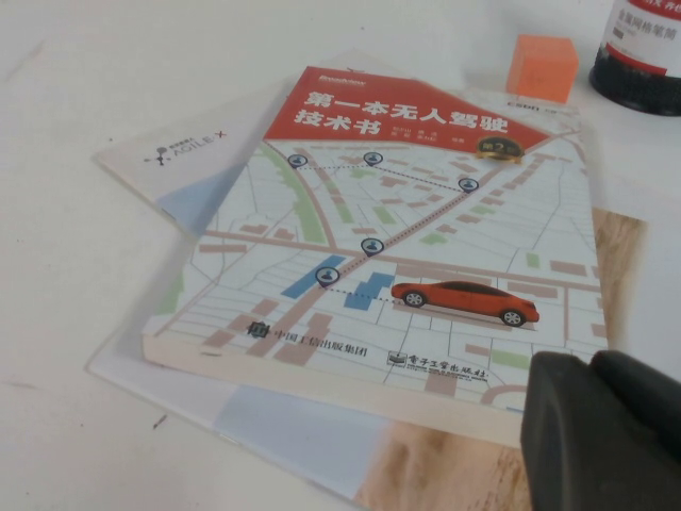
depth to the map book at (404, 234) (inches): 12.5
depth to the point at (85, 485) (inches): 9.4
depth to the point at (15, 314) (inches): 11.9
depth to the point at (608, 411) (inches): 3.7
